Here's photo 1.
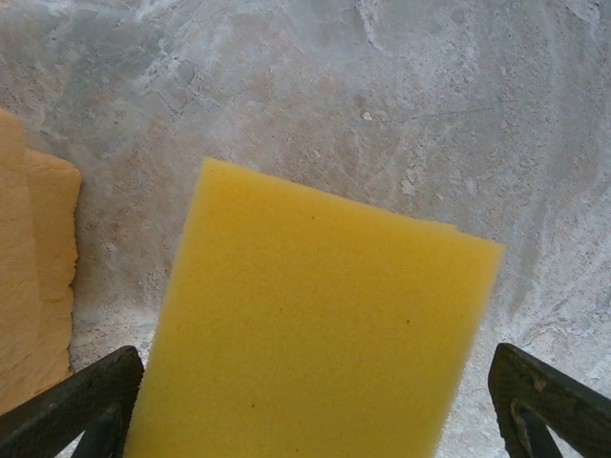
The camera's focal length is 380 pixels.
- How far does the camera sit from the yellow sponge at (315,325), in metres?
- Roughly 0.078 m.
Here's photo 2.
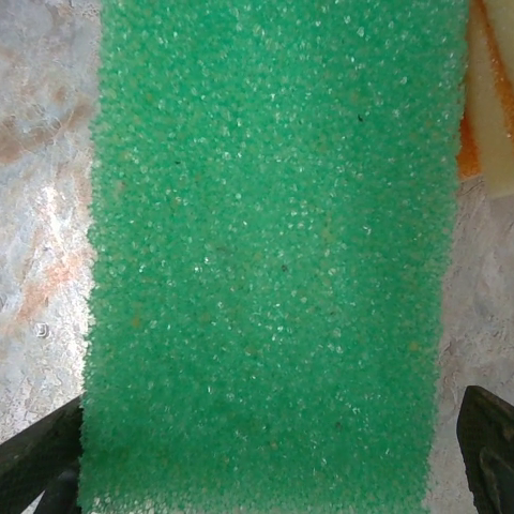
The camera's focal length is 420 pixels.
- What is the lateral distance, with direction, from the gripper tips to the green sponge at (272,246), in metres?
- Approximately 0.003 m left.
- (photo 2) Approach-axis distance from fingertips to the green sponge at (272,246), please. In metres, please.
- Roughly 0.012 m ahead of the tips.
